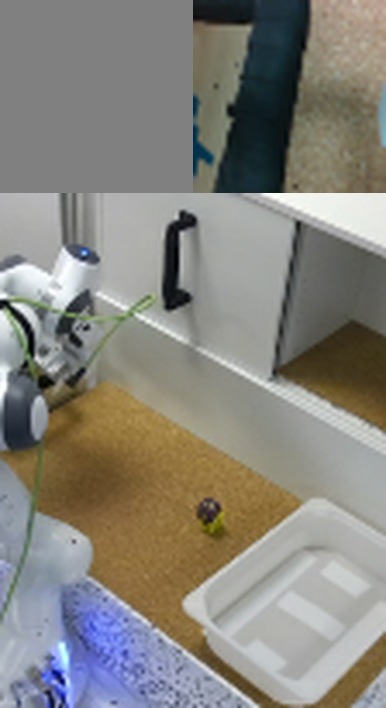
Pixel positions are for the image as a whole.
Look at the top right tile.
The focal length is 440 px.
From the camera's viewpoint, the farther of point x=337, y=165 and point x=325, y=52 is point x=325, y=52.
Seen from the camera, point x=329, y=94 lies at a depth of 0.378 m.
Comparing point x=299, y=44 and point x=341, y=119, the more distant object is point x=341, y=119.
